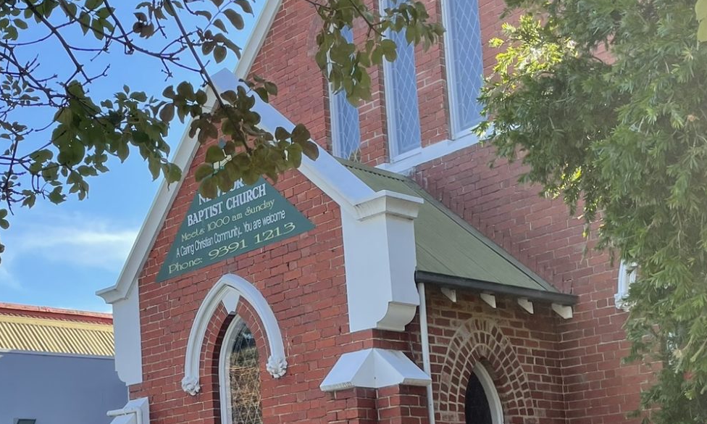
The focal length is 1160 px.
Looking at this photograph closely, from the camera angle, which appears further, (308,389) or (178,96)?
(308,389)

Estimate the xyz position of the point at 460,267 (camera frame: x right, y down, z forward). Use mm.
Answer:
(991, 522, 11069)

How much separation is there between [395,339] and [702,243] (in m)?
3.86

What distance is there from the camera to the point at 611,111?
311 inches

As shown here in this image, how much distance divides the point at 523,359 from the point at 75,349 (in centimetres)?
762

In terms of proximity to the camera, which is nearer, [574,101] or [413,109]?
[574,101]

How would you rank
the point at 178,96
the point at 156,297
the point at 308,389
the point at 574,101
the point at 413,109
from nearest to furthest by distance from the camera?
1. the point at 178,96
2. the point at 574,101
3. the point at 308,389
4. the point at 156,297
5. the point at 413,109

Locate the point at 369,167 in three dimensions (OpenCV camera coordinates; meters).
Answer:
(0.18, -0.53, 13.88)

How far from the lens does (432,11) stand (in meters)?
14.4

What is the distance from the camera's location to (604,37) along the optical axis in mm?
7828

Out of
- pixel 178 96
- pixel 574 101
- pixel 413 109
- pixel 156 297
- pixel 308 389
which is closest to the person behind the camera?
pixel 178 96

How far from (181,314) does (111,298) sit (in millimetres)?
1241

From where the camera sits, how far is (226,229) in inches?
459

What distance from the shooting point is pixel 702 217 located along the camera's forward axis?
22.6ft

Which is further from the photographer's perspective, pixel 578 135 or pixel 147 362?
pixel 147 362

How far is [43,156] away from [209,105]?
5.44m

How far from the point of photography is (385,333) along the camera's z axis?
10089 millimetres

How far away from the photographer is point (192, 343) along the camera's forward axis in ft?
38.5

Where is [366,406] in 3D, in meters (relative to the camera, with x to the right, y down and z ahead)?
(0.10, 1.65, 9.84)

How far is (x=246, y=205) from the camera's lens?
1149 centimetres

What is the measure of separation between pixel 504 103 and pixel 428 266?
258cm

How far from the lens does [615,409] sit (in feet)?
38.5

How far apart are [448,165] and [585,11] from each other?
20.0 feet
